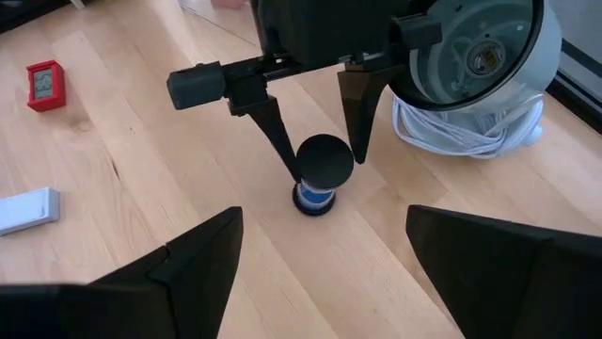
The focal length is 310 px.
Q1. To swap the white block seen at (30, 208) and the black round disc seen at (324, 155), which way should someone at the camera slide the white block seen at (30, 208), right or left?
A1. Right

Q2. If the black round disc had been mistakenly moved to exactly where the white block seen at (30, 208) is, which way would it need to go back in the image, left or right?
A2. Right

